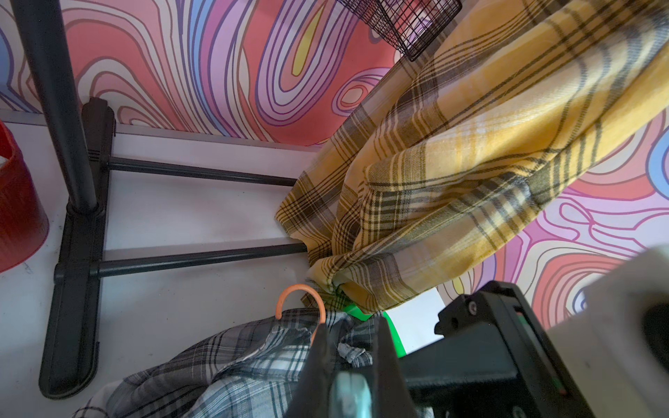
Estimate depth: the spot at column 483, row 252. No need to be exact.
231 millimeters

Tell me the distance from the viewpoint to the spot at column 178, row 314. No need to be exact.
334 millimeters

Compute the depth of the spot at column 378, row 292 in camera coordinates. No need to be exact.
310 millimeters

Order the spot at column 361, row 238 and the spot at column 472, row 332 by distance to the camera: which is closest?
The spot at column 472, row 332

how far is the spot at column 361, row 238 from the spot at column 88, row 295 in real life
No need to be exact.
321 millimeters

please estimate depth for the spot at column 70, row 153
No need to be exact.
227 millimeters

